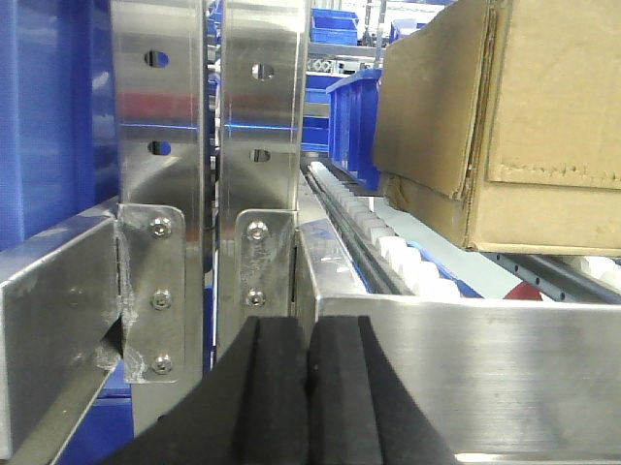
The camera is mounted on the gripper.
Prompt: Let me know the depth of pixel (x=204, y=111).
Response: Roughly 0.270 metres from the viewpoint.

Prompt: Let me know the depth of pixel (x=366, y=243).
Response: Roughly 0.483 metres from the viewpoint.

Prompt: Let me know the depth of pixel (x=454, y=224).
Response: Roughly 0.398 metres from the viewpoint.

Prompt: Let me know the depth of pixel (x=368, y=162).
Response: Roughly 0.781 metres from the viewpoint.

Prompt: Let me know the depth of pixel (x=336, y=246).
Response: Roughly 0.248 metres from the viewpoint.

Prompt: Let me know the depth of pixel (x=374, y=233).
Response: Roughly 0.493 metres from the viewpoint.

